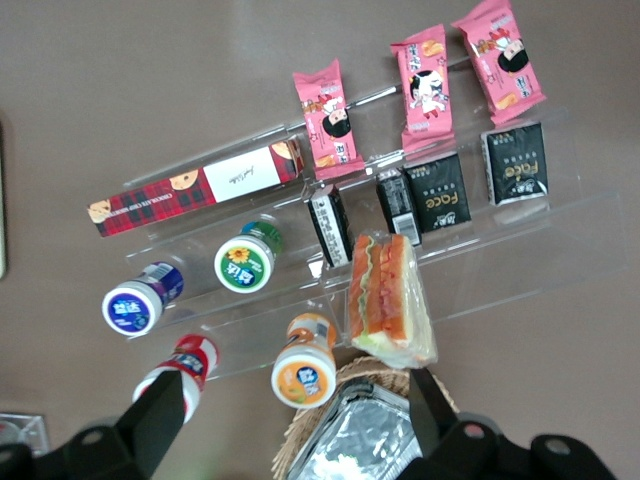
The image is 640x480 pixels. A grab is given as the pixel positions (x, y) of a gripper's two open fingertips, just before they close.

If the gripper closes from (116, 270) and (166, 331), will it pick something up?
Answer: Yes

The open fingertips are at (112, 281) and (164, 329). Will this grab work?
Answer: Yes

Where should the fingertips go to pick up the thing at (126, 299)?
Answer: [[118, 274], [168, 326]]

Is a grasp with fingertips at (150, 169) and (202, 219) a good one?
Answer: Yes

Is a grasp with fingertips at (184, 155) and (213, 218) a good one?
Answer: Yes

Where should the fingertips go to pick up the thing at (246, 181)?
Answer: [[189, 161], [209, 212]]

